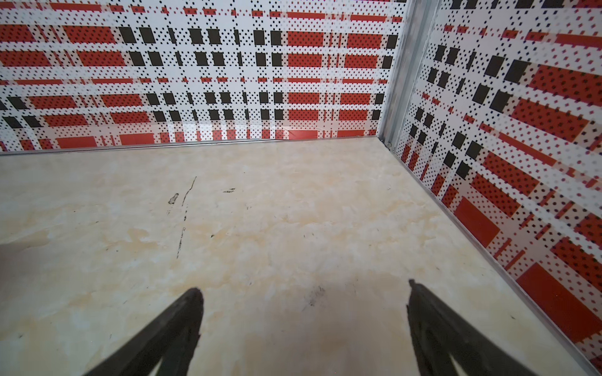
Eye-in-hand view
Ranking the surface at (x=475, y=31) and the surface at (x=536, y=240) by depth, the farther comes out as the surface at (x=475, y=31).
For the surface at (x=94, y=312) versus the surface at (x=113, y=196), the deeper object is the surface at (x=113, y=196).
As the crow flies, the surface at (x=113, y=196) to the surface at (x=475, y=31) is 23.3 inches.
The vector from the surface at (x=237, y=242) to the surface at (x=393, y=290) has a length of 7.2 inches.
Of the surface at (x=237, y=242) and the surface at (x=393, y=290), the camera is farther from the surface at (x=237, y=242).
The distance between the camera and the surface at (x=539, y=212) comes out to 9.7 inches.
